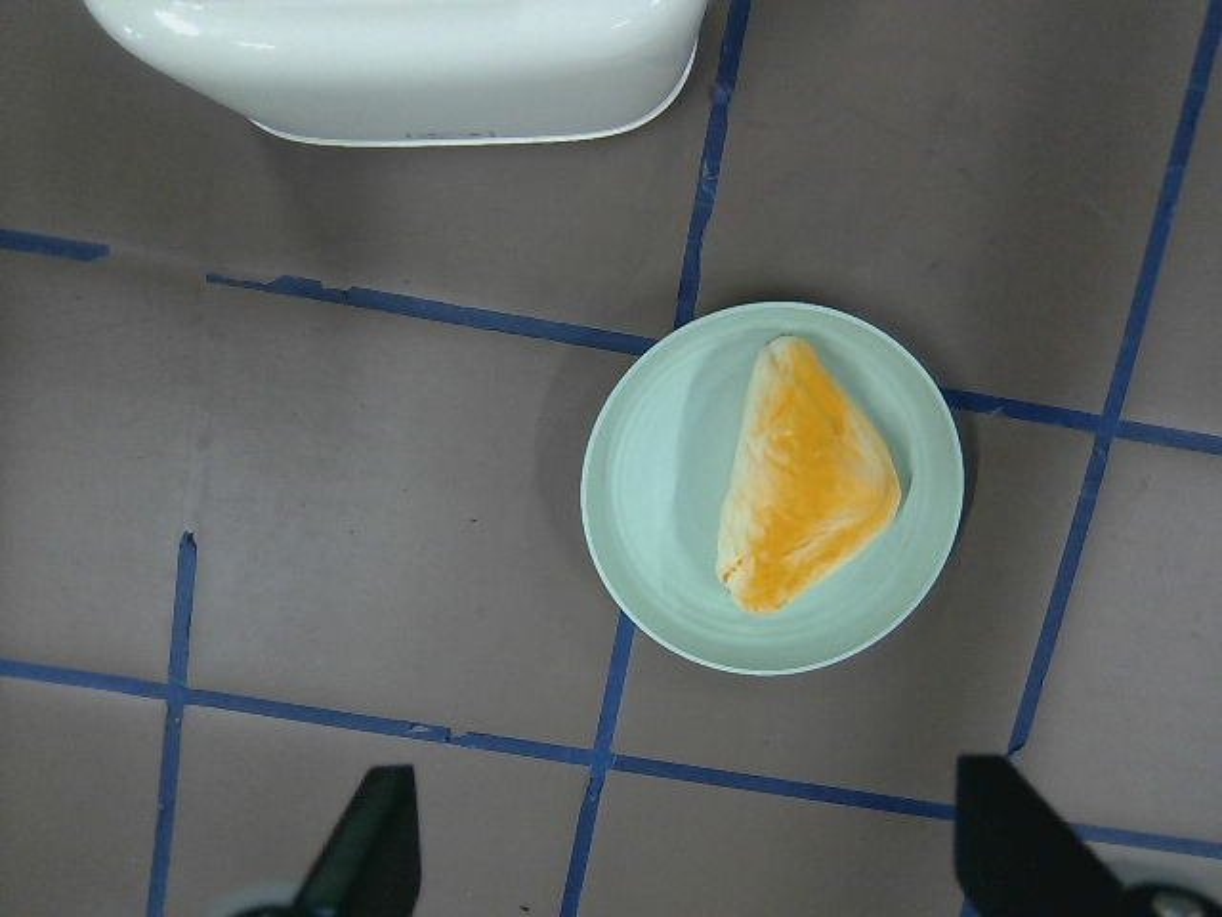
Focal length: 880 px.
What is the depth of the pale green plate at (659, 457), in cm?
45.8
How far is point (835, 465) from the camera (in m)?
0.435
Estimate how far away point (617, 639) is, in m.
0.502
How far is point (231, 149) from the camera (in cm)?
45.1
